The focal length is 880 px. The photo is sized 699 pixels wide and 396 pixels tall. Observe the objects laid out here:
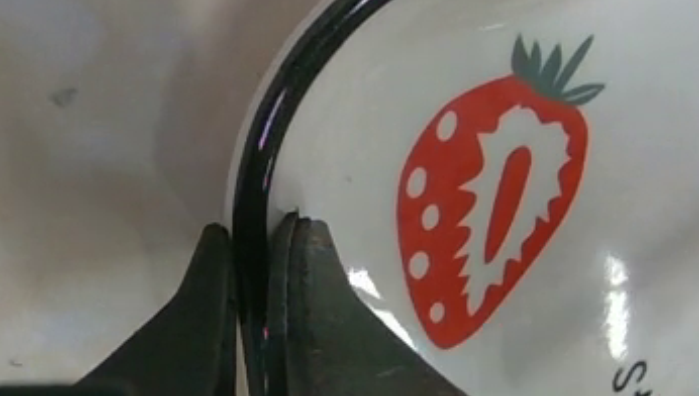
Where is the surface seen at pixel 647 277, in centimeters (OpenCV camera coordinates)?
(7.4, 1.9, 22.8)

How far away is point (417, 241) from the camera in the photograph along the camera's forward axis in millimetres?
183

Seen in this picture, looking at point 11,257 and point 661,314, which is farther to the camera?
point 661,314

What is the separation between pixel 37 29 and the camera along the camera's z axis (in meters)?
0.125

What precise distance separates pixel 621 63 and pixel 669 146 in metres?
0.031

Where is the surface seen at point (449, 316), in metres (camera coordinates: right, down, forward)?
(0.021, 0.026, 0.198)

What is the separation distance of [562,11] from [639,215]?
0.064 m

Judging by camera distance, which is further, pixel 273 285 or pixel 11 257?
pixel 11 257

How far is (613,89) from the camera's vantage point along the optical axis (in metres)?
0.193

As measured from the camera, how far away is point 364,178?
0.549 ft

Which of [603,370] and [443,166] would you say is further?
[603,370]

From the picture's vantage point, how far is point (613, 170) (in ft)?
0.672

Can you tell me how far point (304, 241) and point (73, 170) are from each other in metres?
0.039

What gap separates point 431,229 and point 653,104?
61 mm

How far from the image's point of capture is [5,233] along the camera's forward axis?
0.447ft

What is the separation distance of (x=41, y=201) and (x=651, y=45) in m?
0.131

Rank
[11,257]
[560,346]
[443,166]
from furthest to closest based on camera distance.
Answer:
[560,346] > [443,166] > [11,257]

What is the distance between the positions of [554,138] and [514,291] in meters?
0.038

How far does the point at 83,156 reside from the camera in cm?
13.7

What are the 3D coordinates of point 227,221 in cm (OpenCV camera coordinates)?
(-2.1, 0.4, 14.9)

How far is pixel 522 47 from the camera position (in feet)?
0.568

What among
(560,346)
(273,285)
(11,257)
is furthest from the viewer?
(560,346)

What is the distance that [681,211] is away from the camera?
0.223 m
